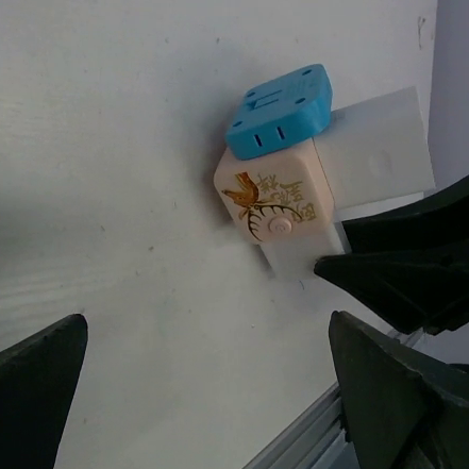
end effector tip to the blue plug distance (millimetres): 113
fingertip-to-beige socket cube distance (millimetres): 103
